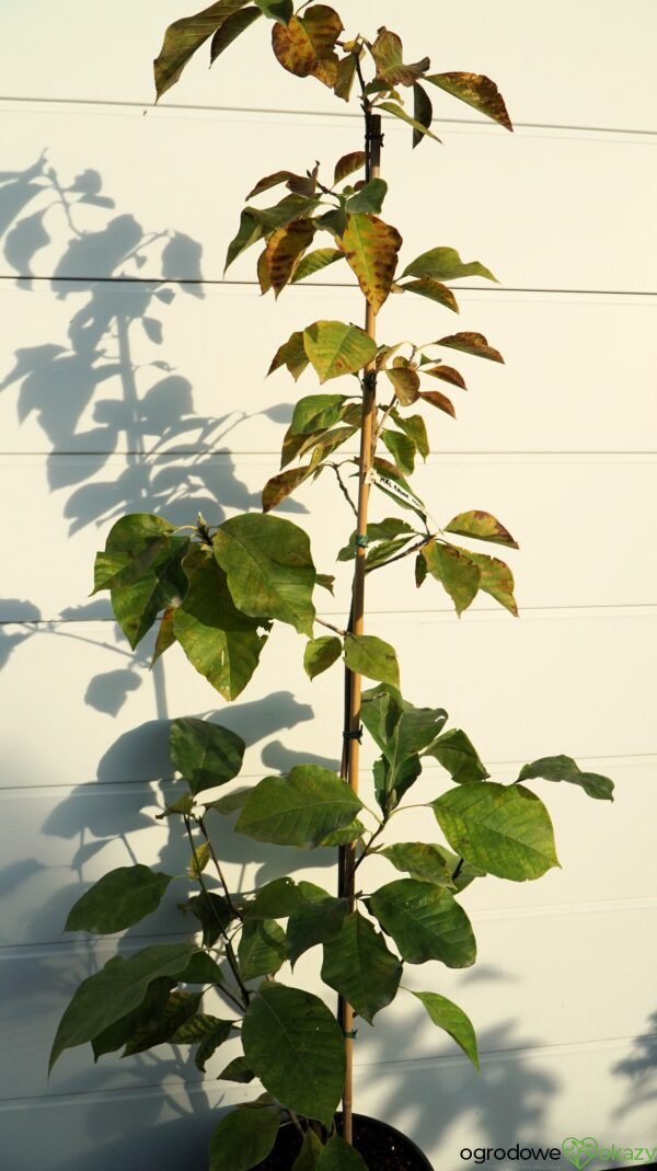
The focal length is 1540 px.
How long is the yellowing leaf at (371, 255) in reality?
Approx. 0.09 m

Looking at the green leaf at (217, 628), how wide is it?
Approx. 0.09 m

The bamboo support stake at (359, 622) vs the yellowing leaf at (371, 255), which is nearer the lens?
The yellowing leaf

